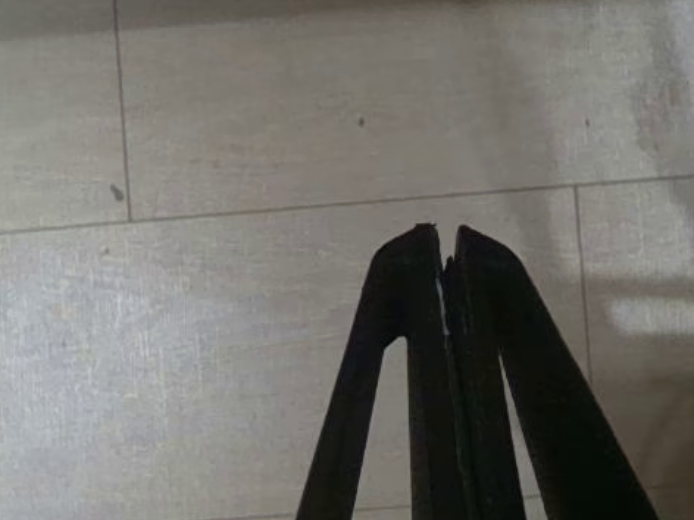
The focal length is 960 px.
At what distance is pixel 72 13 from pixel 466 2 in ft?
0.831

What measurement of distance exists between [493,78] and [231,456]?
293 millimetres

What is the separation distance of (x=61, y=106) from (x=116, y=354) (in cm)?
16.4

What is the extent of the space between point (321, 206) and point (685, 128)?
236mm

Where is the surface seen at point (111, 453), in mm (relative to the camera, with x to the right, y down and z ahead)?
(-151, 124, 613)

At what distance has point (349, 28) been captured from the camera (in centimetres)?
61.8

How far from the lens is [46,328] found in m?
0.618

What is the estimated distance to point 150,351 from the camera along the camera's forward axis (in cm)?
61.5

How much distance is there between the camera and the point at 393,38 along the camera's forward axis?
0.617m

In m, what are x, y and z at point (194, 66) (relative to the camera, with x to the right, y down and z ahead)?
(-0.097, -0.124, 0.622)

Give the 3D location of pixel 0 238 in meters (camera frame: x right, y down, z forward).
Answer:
(-0.223, -0.014, 0.622)

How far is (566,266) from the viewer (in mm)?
607

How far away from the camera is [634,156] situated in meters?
0.607

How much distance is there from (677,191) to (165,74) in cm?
33.5

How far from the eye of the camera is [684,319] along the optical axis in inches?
23.70

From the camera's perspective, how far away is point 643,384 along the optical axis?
1.975 ft

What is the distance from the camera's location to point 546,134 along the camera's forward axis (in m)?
0.610

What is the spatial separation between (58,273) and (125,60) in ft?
0.472
